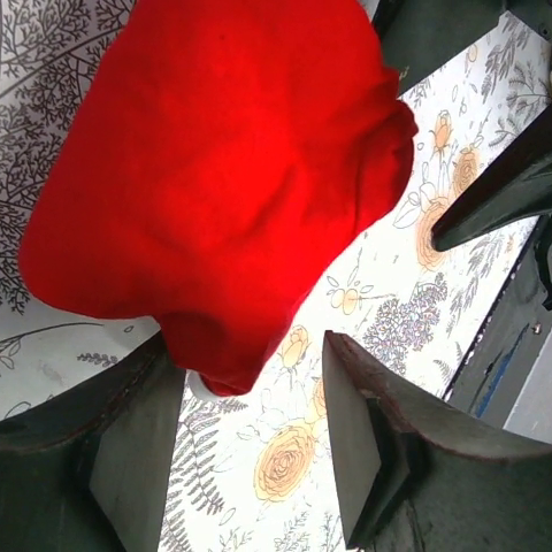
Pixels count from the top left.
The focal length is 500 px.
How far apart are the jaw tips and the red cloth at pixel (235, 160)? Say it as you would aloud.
six centimetres

